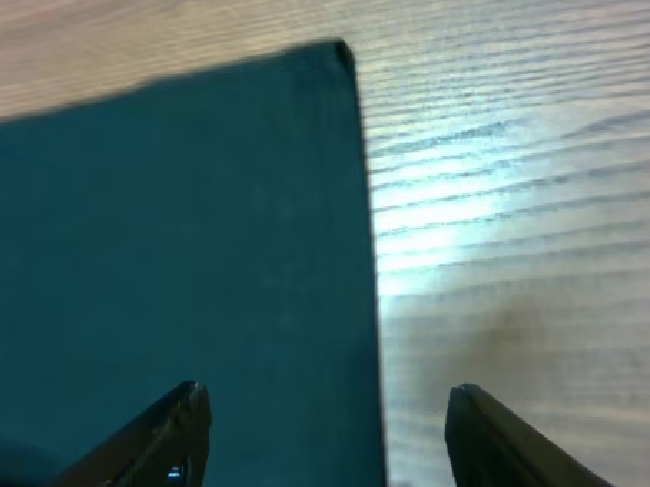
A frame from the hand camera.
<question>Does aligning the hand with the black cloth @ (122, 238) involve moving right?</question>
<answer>no</answer>
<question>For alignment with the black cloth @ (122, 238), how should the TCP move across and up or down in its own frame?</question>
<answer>left 111 millimeters and down 34 millimeters</answer>
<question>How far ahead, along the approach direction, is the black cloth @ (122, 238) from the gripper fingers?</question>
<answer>around 155 millimeters</answer>
